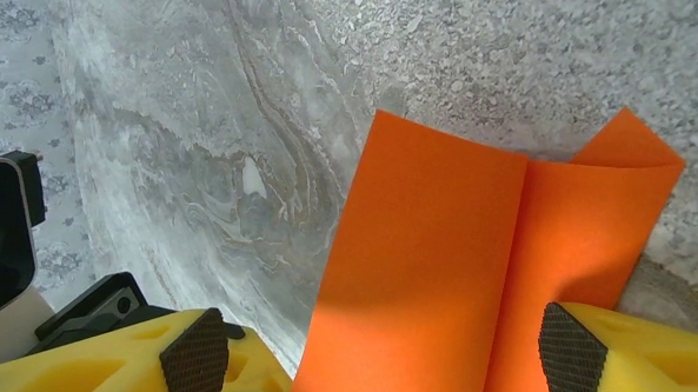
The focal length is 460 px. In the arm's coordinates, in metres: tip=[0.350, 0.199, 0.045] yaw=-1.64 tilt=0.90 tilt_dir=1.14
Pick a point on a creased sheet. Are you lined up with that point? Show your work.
Creased sheet: pixel (471, 259)
Going straight down, the gripper lands at: (383, 327)
Offset right in the picture ~ 0.011 m
Offset up in the picture ~ 0.014 m
Picture right, in the arm's axes = (cos(yaw), sin(yaw)) = (cos(-1.64), sin(-1.64)) = (-0.069, -0.998)
Picture up, in the arm's axes = (-sin(yaw), cos(yaw)) = (0.998, -0.069)
Move = offset right * picture right + offset up * picture up = 0.011 * (-0.069, -0.998) + 0.014 * (0.998, -0.069) = (0.013, -0.012) m
Goal = tip + move = (0.350, 0.199) + (0.013, -0.012) = (0.363, 0.187) m
Distance to move = sqrt(0.013**2 + (-0.012)**2) = 0.018 m
Lined up (within 0.02 m)? 0.018 < 0.02, so yes
